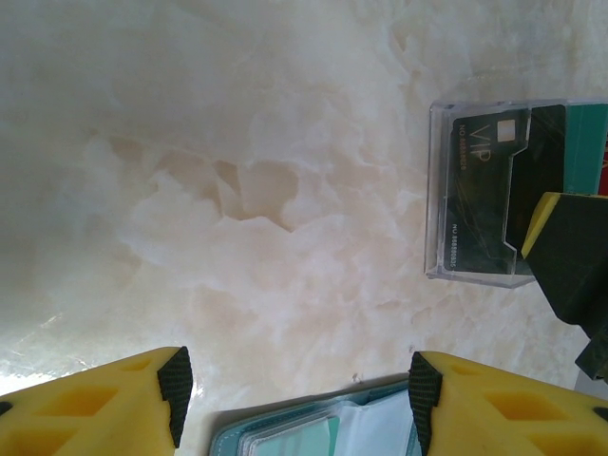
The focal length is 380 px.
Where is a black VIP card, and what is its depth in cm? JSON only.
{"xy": [484, 142], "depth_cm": 20.5}
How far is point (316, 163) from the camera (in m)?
0.169
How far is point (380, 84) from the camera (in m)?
0.184
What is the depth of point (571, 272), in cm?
16.0
